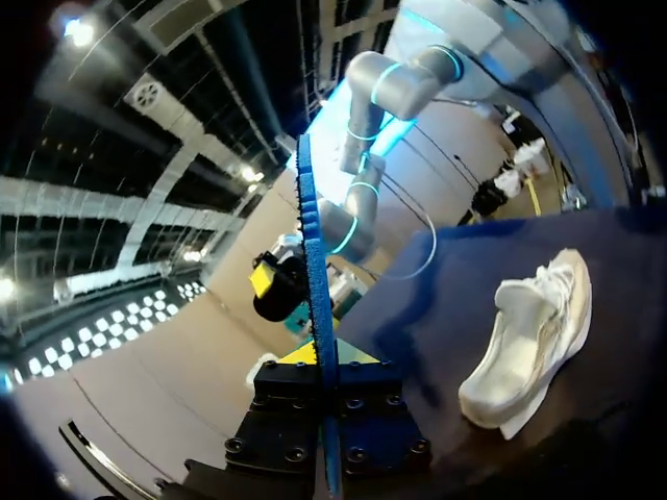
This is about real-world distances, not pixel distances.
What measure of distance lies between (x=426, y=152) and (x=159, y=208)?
5.488 m

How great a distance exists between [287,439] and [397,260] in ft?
3.362

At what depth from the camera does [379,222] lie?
220.9 cm

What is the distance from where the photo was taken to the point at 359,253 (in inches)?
20.53

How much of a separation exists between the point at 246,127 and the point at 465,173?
5.181m

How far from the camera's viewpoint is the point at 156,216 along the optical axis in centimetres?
406.1

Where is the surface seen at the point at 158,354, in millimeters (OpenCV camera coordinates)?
(-1641, 948, 1452)

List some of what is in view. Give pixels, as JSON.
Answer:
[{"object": "insole", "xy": [315, 282]}]

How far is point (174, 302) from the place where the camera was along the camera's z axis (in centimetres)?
580.1

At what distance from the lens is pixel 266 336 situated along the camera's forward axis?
2668 mm

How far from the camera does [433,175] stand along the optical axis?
6.777 ft

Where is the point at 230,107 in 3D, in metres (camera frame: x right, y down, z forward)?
(-2.331, -3.404, 3.872)

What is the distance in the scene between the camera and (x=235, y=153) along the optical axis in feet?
16.800

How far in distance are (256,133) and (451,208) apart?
5412 millimetres

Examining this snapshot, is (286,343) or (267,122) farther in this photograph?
(267,122)

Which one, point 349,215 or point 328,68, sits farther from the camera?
point 328,68

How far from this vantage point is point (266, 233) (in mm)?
2350

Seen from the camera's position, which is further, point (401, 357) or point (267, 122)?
point (267, 122)
